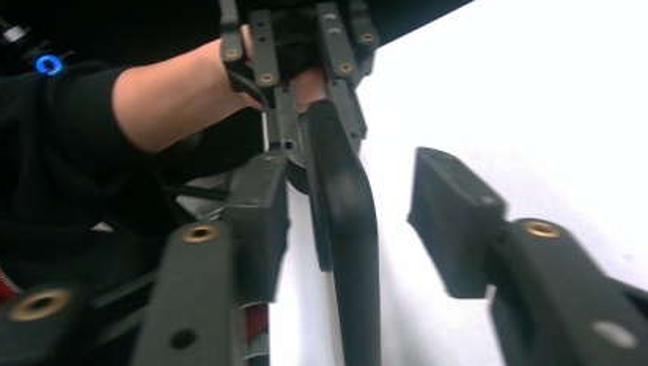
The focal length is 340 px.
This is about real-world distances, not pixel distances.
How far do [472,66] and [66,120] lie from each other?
17.33 inches

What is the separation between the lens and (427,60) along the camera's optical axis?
43.1 centimetres

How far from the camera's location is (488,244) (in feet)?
0.254

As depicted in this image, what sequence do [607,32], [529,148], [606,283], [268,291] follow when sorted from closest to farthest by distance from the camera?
[606,283]
[268,291]
[529,148]
[607,32]

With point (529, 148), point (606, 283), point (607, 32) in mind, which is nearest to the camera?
point (606, 283)

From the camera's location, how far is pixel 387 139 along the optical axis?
367mm

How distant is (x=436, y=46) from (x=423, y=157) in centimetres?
40.3

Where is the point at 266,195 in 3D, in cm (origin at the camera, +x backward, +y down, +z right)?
(-8.4, 0.3, -1.4)

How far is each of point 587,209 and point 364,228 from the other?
0.716 feet

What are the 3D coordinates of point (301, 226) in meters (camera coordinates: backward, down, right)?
(-0.339, 0.044, -0.022)

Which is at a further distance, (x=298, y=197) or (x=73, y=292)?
(x=298, y=197)

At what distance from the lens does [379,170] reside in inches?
13.43

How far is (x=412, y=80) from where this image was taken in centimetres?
41.6

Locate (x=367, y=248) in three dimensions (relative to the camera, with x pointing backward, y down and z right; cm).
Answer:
(-9.2, 1.8, 1.2)

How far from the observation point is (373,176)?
339 millimetres

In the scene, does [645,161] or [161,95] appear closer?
[645,161]

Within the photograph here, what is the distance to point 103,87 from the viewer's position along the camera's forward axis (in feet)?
1.160

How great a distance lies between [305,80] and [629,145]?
0.793 ft

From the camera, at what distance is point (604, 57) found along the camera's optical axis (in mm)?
310

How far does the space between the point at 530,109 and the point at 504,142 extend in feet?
0.148

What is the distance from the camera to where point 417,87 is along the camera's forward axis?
40.3 centimetres

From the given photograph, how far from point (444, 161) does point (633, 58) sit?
326mm
